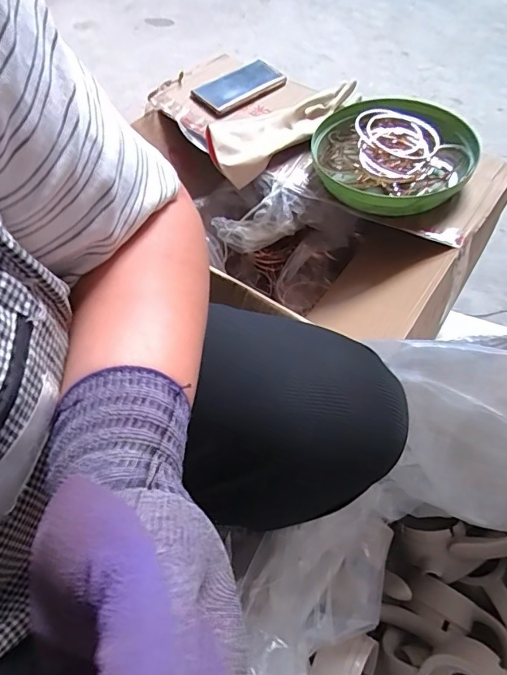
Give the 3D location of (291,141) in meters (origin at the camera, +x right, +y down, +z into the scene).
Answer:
(0.059, -0.309, 0.725)

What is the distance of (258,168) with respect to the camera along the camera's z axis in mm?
694

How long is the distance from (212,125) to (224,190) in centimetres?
12.7

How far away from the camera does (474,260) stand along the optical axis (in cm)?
70.6

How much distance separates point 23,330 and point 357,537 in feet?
1.433

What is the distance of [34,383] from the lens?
0.681 feet

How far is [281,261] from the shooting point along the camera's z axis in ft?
2.789

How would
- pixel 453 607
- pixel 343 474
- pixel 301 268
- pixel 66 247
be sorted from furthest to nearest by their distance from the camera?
pixel 301 268 → pixel 453 607 → pixel 343 474 → pixel 66 247

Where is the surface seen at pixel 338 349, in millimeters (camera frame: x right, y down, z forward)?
(73, 11, 393)

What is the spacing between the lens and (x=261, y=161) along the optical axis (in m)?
0.696

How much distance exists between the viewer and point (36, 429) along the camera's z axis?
216mm

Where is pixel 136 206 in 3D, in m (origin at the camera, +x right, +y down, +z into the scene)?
(-0.068, -0.076, 0.267)

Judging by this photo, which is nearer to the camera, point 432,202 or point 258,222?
point 432,202

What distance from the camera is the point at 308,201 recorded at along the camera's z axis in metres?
0.693

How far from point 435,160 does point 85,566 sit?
2.266 feet

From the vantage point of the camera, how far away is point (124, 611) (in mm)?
124

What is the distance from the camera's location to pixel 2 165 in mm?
188

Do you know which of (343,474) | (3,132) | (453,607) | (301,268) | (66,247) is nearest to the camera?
(3,132)

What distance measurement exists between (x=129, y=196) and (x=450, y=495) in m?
0.395

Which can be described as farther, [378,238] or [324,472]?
[378,238]

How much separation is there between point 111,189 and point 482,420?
0.341 meters

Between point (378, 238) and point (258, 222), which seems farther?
point (378, 238)

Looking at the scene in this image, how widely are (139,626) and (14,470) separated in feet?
0.384
